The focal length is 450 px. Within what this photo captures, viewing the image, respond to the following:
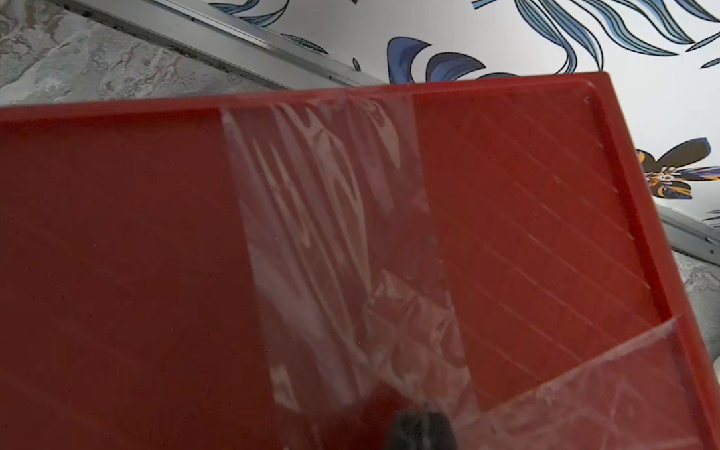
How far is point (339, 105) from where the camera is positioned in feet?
0.388

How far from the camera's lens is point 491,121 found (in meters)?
0.127

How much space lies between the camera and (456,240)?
118mm

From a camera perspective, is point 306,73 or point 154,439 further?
point 306,73

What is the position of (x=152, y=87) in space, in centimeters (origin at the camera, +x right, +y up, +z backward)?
(-12.9, 8.3, -30.2)

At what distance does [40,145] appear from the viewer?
0.102m

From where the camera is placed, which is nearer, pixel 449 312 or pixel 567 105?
pixel 449 312

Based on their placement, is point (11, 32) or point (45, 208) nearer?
point (45, 208)

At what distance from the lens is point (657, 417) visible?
11.5 centimetres

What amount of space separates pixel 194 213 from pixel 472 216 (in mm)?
69

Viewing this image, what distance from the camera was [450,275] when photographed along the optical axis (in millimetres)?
116

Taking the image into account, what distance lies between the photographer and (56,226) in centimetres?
9.9

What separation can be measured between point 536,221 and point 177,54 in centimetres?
27.6

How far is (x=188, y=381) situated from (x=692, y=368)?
13.2 centimetres

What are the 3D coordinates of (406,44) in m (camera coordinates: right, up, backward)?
(0.037, 0.133, -0.336)

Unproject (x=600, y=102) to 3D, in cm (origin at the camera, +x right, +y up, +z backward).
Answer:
(7.9, 3.8, -13.3)

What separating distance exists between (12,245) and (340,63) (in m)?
0.289

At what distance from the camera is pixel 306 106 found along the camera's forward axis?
0.381 feet

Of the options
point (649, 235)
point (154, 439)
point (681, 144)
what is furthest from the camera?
point (681, 144)

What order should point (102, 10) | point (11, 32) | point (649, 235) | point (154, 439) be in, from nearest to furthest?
1. point (154, 439)
2. point (649, 235)
3. point (11, 32)
4. point (102, 10)

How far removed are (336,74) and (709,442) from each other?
30.6cm

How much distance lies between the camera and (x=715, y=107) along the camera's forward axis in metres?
0.305

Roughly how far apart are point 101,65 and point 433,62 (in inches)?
8.85
